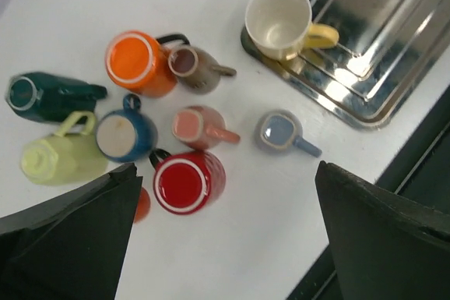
Question: In the direction the fingers point, how far is the yellow-green mug at x=61, y=158 ahead of the jaws? [inches] Leave out the unit.
Answer: 6

Question: Which way is the blue mug at x=126, y=134 from the gripper, left or right?
Answer: left

Question: Figure out whether the yellow-green mug at x=61, y=158 lies left or right of the hand.
Answer: left

Question: Does the dark teal mug at x=38, y=96 lie left or right of the jaws?
Answer: left

